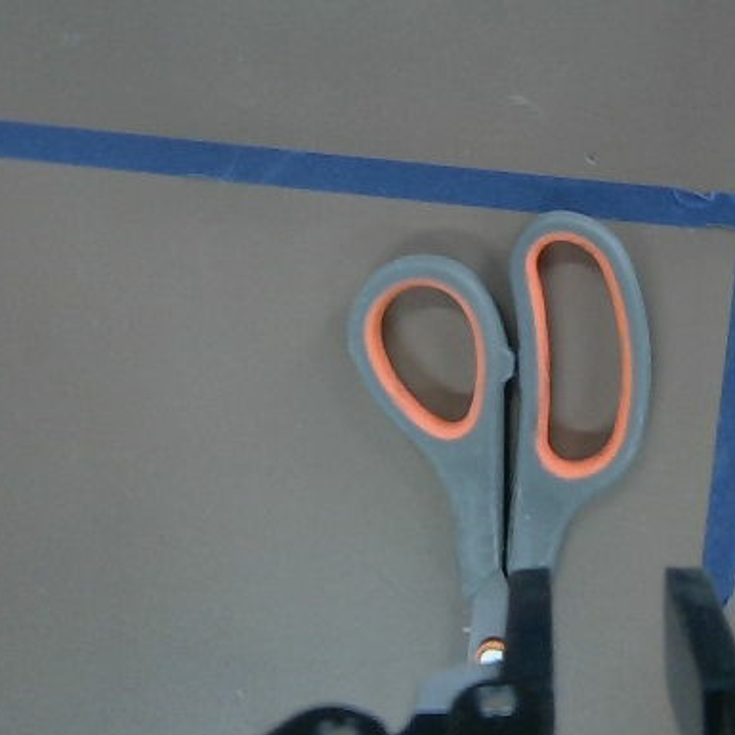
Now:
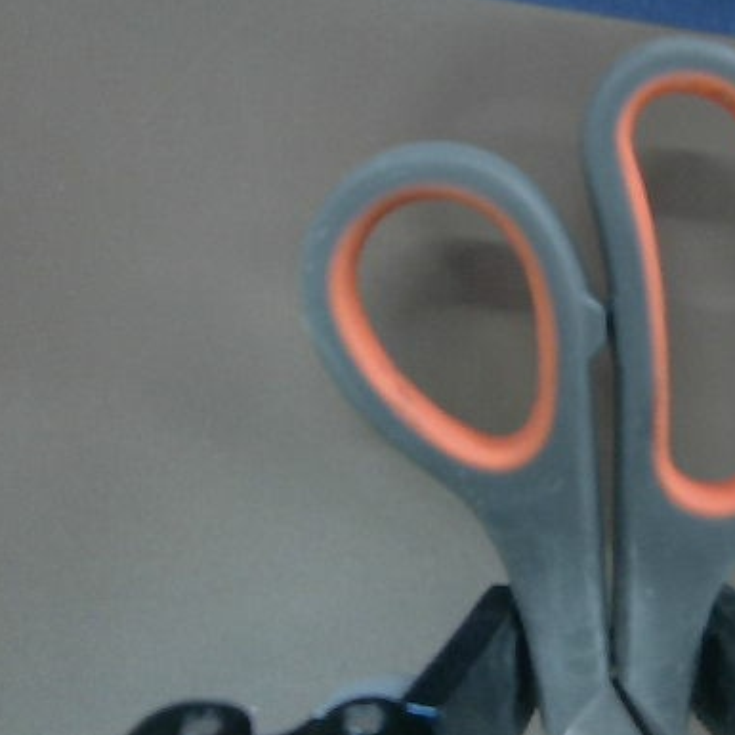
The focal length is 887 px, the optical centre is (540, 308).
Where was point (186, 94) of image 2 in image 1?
[168, 261]
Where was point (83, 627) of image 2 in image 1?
[112, 607]
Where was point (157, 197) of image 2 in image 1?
[153, 326]
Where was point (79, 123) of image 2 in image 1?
[104, 282]
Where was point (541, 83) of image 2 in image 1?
[386, 244]
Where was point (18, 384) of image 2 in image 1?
[69, 448]
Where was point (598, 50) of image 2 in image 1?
[420, 222]
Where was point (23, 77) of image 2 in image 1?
[70, 256]
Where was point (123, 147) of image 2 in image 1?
[131, 296]
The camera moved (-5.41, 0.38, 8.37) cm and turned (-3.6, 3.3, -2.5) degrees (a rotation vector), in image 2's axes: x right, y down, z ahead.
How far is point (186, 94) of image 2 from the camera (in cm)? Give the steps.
In image 1: (168, 261)
Lens distortion: small
Without the rotation = (168, 261) rotated by (3.6, -3.3, 2.5) degrees = (108, 185)
Shift in y = 185 − 94 = 91 px
Pixels from centre = 185 − 308 = -123 px
Depth = (focal length × move down − pixels from centre × move ahead) / shift = (887 × 0.38 − (-123) × 8.37) / 91 = (337.06 − (-1029.51)) / 91 = 1366.57 / 91 = 15.0 cm
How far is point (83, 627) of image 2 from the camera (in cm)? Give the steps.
In image 1: (112, 607)
Lens distortion: small
Without the rotation = (112, 607) rotated by (3.6, -3.3, 2.5) degrees = (44, 534)
Shift in y = 534 − 627 = -93 px
Pixels from centre = 534 − 308 = 226 px
Depth = (focal length × move down − pixels from centre × move ahead) / shift = (887 × 0.38 − 226 × 8.37) / (-93) = (337.06 − 1891.62) / (-93) = -1554.56 / (-93) = 16.7 cm
